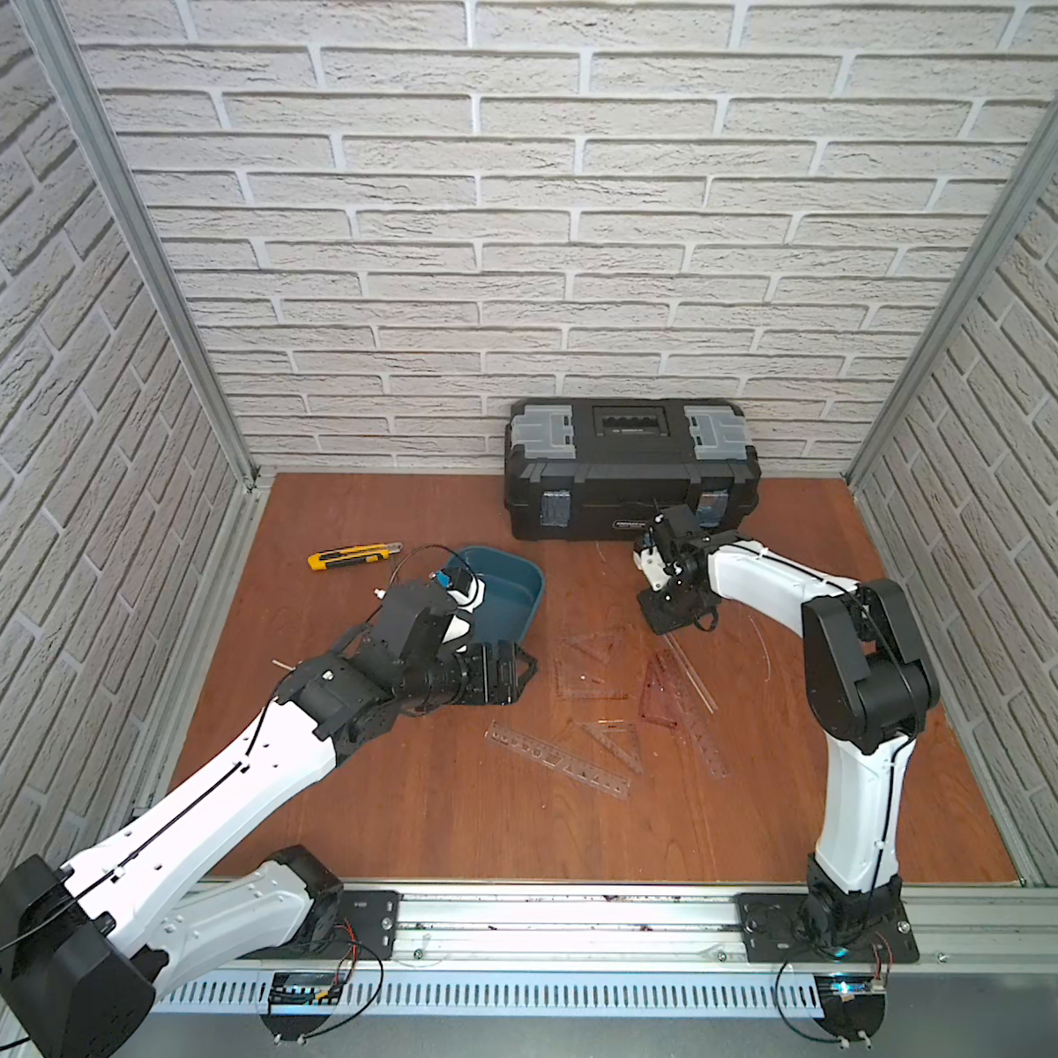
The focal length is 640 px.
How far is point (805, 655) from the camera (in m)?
0.58
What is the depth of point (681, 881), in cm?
79.7
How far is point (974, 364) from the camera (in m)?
0.95
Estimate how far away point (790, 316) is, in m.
1.02
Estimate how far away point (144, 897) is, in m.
0.41
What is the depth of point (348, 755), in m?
0.54
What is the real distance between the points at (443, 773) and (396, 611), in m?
0.40
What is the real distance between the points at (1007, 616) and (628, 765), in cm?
56.4
